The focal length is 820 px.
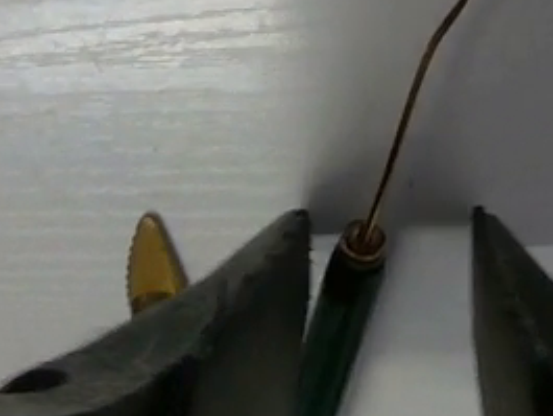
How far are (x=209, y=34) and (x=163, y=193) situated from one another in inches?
1.37

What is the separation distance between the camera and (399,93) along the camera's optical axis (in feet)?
0.449

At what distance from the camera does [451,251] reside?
0.154 metres

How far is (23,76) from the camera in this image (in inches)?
5.92

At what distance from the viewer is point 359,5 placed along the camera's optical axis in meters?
0.129

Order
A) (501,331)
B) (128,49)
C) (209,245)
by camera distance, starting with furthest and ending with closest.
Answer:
(209,245)
(128,49)
(501,331)

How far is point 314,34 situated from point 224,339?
0.197 ft

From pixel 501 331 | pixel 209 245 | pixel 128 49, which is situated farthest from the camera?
pixel 209 245

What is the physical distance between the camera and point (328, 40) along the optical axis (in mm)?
134

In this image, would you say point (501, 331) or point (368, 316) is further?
point (368, 316)

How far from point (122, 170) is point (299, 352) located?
0.048 metres

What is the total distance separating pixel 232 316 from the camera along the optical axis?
0.098 metres

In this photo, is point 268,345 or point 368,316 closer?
point 268,345

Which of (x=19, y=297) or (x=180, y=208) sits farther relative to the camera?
(x=19, y=297)

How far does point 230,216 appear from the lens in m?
0.159

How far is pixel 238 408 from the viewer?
100mm

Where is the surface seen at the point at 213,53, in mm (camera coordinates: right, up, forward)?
(-10, 26, 140)

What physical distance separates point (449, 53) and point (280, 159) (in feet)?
0.122

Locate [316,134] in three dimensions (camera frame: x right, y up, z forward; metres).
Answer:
(0.007, 0.013, 0.145)

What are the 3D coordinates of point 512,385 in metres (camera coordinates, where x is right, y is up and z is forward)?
(0.024, -0.018, 0.083)

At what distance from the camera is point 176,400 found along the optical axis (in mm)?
76

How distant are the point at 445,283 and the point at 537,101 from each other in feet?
0.142

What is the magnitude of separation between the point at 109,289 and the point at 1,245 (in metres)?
0.023
